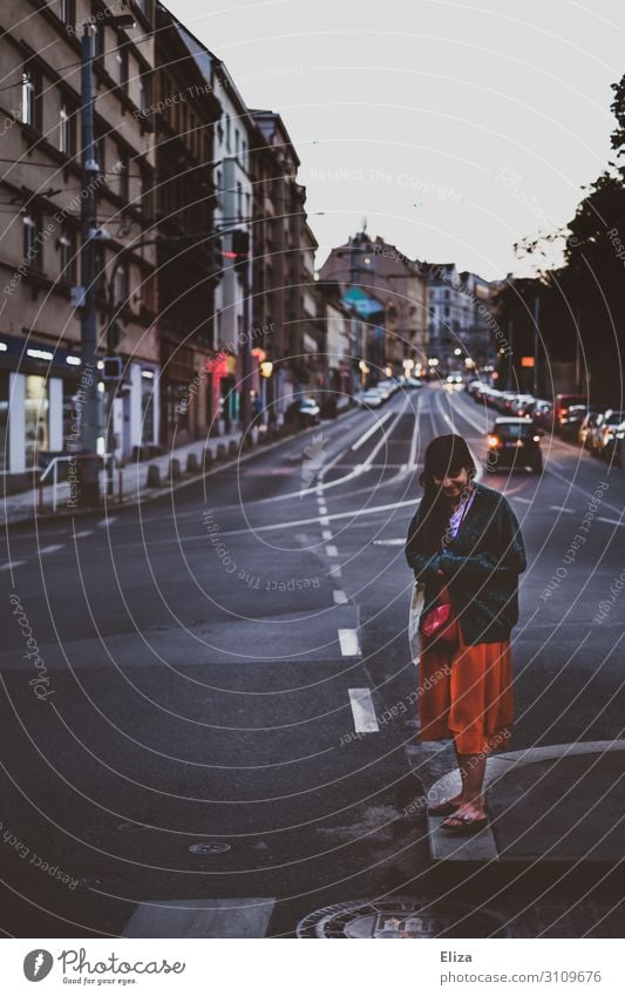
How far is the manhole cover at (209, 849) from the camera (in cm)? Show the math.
Endpoints: (188, 849), (230, 849)
Physical size ≈ 20.0 cm
Apparent size = 230 - 188 = 42 px
Focal length ≈ 1320 px
Distance from the camera = focal length * physical size / apparent size = 1320 * 20.0 / 42 = 628.6 cm
